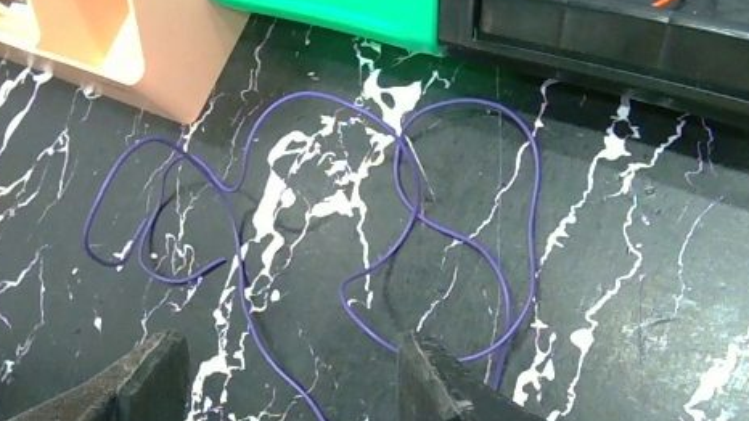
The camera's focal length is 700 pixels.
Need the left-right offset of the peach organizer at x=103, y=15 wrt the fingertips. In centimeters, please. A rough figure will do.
left 11
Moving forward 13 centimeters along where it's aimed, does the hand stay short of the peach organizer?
yes
